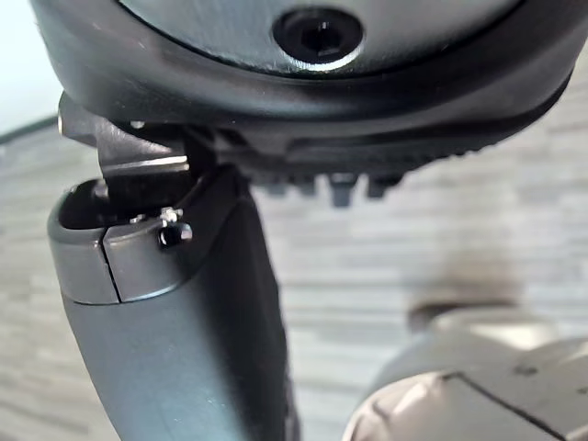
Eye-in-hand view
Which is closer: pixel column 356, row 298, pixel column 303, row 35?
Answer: In the comparison between pixel column 356, row 298 and pixel column 303, row 35, the closer to the camera is pixel column 303, row 35.
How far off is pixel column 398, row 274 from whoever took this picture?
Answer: Pixel column 398, row 274 is at a depth of 57.5cm.
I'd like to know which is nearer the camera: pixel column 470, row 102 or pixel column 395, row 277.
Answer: Looking at pixel column 470, row 102 and pixel column 395, row 277, the camera sits closer to pixel column 470, row 102.
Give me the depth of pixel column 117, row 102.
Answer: The camera sees pixel column 117, row 102 at a depth of 4.3cm.
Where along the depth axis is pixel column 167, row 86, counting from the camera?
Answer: In camera coordinates, pixel column 167, row 86 has a depth of 4.1cm.
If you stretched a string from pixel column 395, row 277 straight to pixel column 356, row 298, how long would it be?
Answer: The distance separating pixel column 395, row 277 and pixel column 356, row 298 is roughly 9.3cm.
